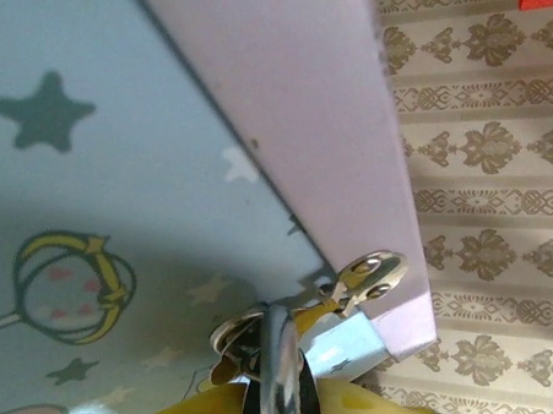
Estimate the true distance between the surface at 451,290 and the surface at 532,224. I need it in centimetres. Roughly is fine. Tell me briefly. Roughly 13 centimetres.
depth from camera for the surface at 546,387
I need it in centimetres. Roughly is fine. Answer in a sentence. Its depth is about 59 centimetres.
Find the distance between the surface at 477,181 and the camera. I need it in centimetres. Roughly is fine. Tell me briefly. About 63 centimetres from the camera.
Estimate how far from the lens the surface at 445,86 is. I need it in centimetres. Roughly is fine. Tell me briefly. Roughly 66 centimetres from the viewpoint.
